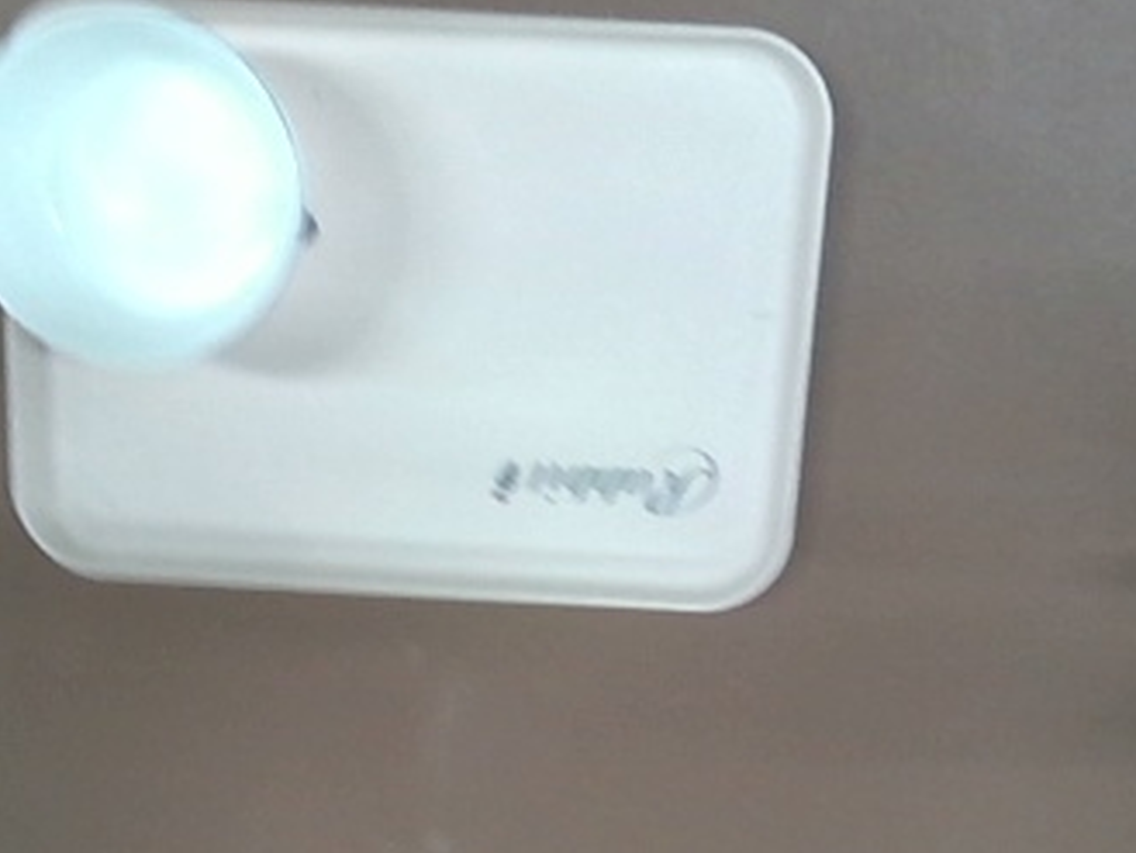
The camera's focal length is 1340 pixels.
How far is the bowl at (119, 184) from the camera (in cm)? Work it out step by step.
Physical size ≈ 12.4 cm
Edges: (127, 1), (127, 364)
Apparent size = 364 - 1 = 363 px
Depth = focal length · physical size / apparent size = 1340 · 12.4 / 363 = 45.8 cm
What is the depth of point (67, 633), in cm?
55.3
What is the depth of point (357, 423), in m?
0.525
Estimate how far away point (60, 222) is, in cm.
49.1
